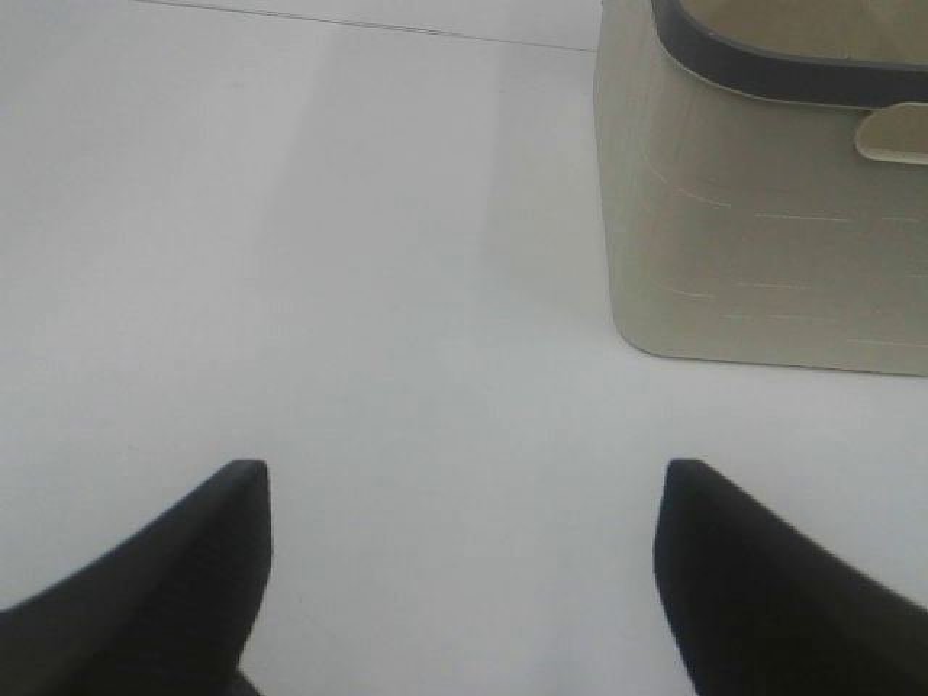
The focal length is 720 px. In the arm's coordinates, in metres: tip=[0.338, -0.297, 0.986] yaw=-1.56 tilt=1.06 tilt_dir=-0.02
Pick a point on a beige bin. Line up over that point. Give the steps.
Beige bin: at (754, 218)
Going straight down, the gripper lands: below the picture
Error right in the picture ≈ 0.145 m
Error up in the picture ≈ 0.197 m
Picture right, in the arm's axes = (cos(yaw), sin(yaw)) = (cos(-1.56), sin(-1.56)) = (0.011, -1.000)
Picture up, in the arm's axes = (-sin(yaw), cos(yaw)) = (1.000, 0.011)
Move = error right × picture right + error up × picture up = 0.145 × (0.011, -1.000) + 0.197 × (1.000, 0.011) = (0.199, -0.143) m
Goal = tip + move = (0.338, -0.297) + (0.199, -0.143) = (0.537, -0.440) m
Distance to move = √(0.199² + (-0.143)²) = 0.245 m
Lined up before moving (within 0.02 m)? 0.245 ≥ 0.02, so no
